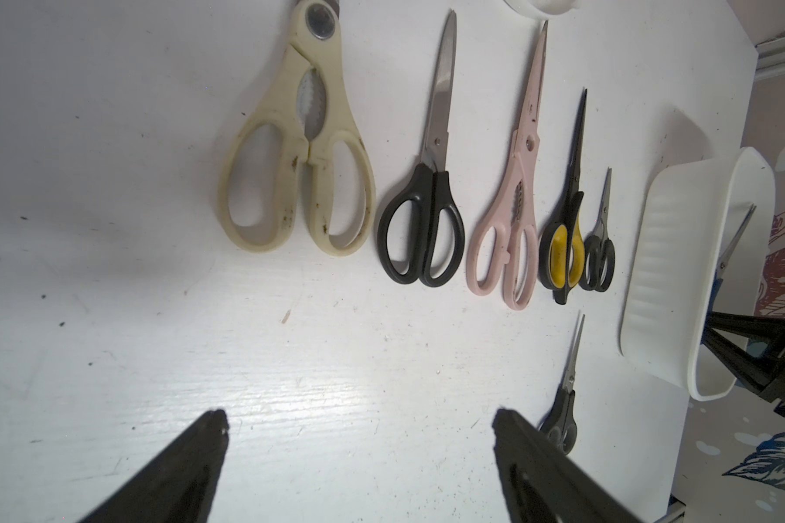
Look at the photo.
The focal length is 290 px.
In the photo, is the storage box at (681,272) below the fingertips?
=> No.
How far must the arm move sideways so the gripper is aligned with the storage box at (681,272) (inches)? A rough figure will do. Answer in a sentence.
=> The off-center distance of the storage box at (681,272) from the gripper centerline is 12 inches right.
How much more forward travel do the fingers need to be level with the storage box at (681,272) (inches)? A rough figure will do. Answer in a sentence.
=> Looking down the gripper's axis, the fingertips are behind the storage box at (681,272) by 7 inches.
